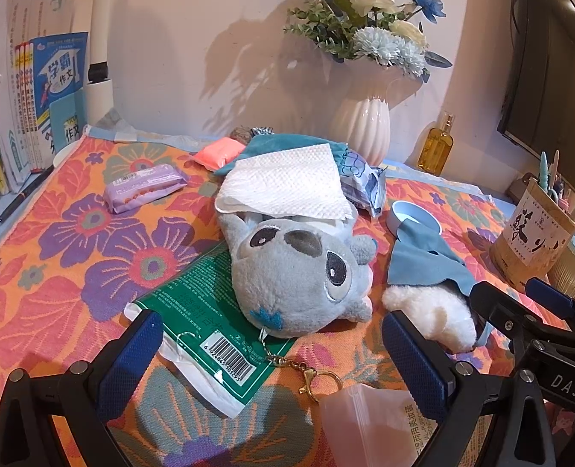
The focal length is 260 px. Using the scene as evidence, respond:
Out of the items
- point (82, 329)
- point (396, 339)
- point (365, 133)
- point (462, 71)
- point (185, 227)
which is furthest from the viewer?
point (462, 71)

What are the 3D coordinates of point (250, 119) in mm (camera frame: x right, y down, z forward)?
(-60, -194, 414)

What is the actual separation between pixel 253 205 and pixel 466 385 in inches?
6.00

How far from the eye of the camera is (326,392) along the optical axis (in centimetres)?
13.1

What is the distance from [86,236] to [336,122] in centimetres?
33.1

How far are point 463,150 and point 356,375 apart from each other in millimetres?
570

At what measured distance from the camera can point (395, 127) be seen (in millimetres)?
446

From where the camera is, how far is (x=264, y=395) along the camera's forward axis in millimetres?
124

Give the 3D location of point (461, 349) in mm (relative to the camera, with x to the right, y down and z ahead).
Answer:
(116, 75, 132)

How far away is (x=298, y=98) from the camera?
40.0 cm

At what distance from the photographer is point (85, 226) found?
18.8 centimetres

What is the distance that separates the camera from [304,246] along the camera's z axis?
0.442 ft

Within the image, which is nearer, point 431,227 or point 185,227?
point 185,227

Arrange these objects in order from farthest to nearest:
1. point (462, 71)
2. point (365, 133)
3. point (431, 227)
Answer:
point (462, 71) → point (365, 133) → point (431, 227)

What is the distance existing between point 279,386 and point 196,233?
0.457 ft

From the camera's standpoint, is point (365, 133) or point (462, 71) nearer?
point (365, 133)

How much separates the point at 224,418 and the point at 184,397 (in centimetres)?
2.4

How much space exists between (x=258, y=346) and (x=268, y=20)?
429mm

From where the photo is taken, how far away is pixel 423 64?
0.26 metres

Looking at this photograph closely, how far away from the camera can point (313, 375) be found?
0.456 feet

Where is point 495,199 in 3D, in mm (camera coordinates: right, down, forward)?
(524, -86, 501)

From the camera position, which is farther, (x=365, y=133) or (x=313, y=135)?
(x=313, y=135)

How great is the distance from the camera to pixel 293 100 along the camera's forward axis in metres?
0.40
